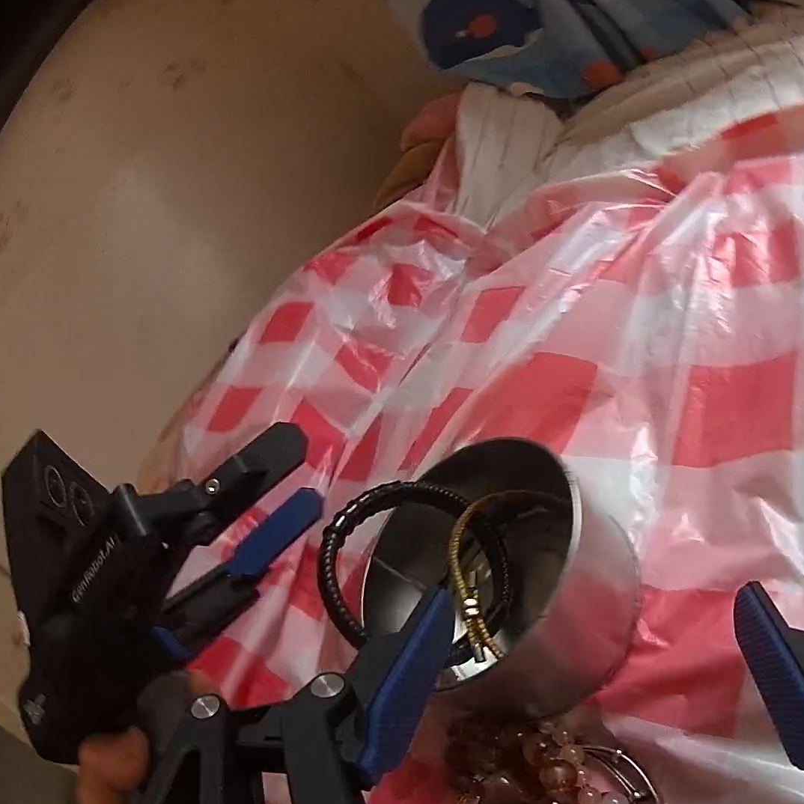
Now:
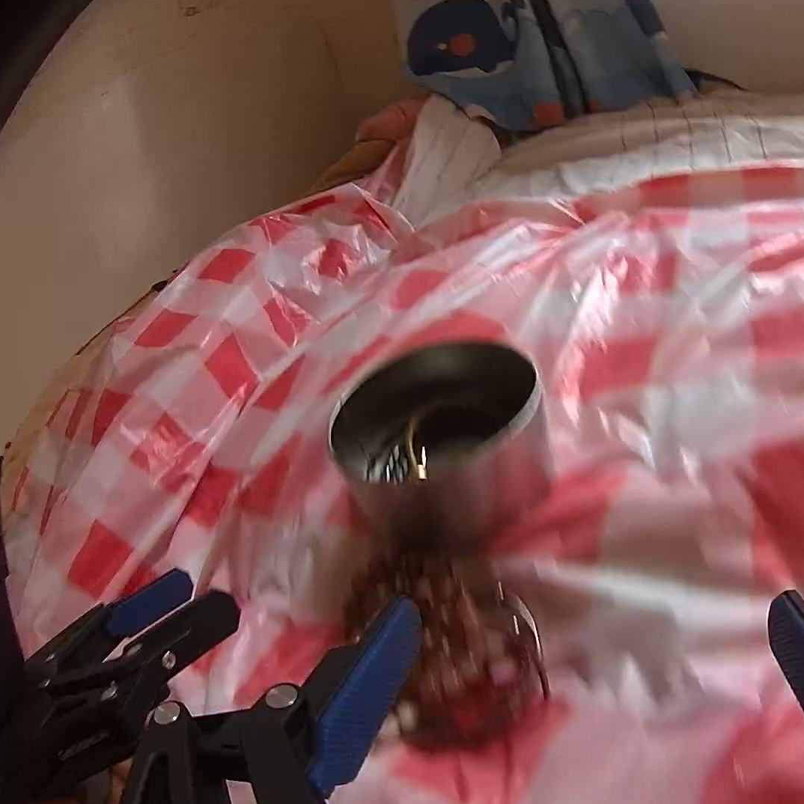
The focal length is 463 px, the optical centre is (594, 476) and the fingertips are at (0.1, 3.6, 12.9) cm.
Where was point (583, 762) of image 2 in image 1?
out of view
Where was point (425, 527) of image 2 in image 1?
[518, 685]
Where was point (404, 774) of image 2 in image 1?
out of view
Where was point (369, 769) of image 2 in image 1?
out of view
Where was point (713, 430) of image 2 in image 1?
out of view
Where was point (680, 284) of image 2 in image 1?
out of view
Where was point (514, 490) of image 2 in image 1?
[624, 617]
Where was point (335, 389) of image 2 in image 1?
[417, 462]
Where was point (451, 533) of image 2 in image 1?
[550, 688]
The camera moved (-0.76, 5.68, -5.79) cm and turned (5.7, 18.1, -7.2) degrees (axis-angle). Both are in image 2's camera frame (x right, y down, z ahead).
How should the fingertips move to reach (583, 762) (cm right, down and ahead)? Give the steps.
Match in image 1: out of view, so can't triangulate
Estimated depth ≈ 12.6 cm
Right of the camera ≈ -0.3 cm
Down from the camera ≈ 9.0 cm
From the fingertips = (right, down, depth) - fingertips = (-0.3, 9.0, 12.6) - (0.1, 3.6, 12.9) = (-0.4, 5.4, -0.3) cm
If I closed now, would that point be between the fingertips? no
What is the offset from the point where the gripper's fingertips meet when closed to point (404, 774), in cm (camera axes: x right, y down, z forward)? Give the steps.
Match in image 1: out of view, so can't triangulate
Estimated depth ≈ 12.5 cm
Right of the camera ≈ -6.5 cm
Down from the camera ≈ 10.3 cm
From the fingertips = (right, down, depth) - fingertips = (-6.5, 10.3, 12.5) - (0.1, 3.6, 12.9) = (-6.6, 6.7, -0.4) cm
If I closed now, would that point be between the fingertips? no
